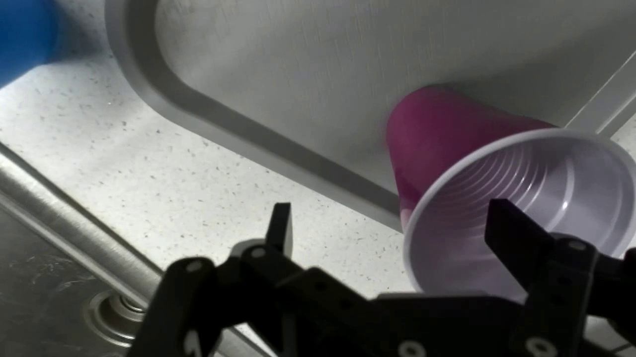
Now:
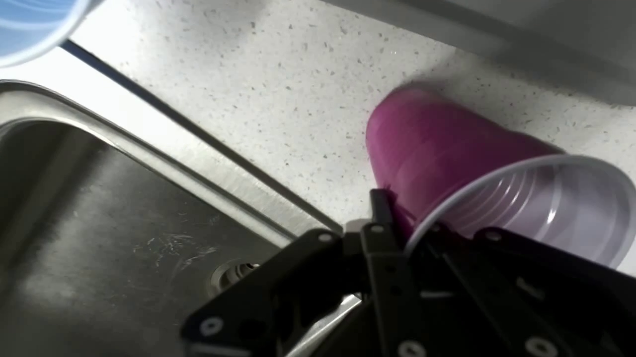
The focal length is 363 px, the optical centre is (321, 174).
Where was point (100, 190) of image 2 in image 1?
out of view
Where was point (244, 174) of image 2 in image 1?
[104, 239]
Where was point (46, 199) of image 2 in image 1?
out of view
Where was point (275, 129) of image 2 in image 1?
[137, 207]
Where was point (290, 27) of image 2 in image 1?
[158, 131]
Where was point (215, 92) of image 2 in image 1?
[84, 168]
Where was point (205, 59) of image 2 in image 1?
[77, 141]
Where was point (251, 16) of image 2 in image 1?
[123, 117]
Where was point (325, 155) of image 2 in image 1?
[182, 235]
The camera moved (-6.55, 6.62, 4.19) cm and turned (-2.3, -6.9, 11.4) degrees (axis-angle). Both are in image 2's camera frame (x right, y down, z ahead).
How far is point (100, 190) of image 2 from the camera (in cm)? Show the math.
Same point in image 1: out of view, so can't triangulate
Depth by eye: about 40.5 cm
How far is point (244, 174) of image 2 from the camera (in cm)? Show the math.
Same point in image 1: (104, 239)
Lens distortion: small
Without the rotation = (104, 239) rotated by (2.3, 6.9, -11.4) degrees = (175, 255)
Parallax in y = 255 - 174 = 81 px
Pixels from centre = 255 - 174 = 81 px
Depth = (focal length * move down - pixels from centre * move ahead) / parallax = (363 * 6.62 - 81 * 4.19) / 81 = (2403.06 - 339.39) / 81 = 2063.67 / 81 = 25.5 cm
